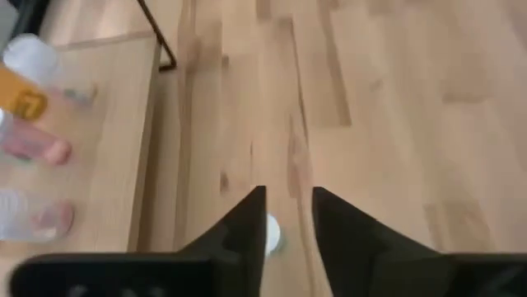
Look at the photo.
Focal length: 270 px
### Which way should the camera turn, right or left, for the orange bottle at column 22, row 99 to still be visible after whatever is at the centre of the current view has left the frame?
left

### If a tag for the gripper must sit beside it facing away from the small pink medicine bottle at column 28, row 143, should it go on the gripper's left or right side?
right

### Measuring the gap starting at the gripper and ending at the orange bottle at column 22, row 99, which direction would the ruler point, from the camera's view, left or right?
left

